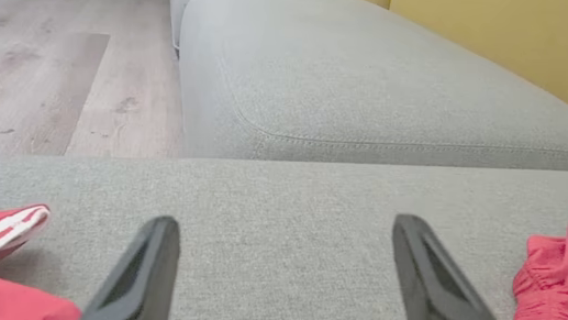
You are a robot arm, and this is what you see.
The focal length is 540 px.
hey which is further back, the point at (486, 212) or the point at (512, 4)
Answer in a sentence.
Between the point at (486, 212) and the point at (512, 4), the greater distance from the camera belongs to the point at (512, 4).
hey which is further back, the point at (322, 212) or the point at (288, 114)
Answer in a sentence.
Between the point at (322, 212) and the point at (288, 114), the greater distance from the camera belongs to the point at (288, 114).
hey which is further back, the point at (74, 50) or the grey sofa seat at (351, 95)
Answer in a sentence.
Between the point at (74, 50) and the grey sofa seat at (351, 95), the greater distance from the camera belongs to the point at (74, 50).
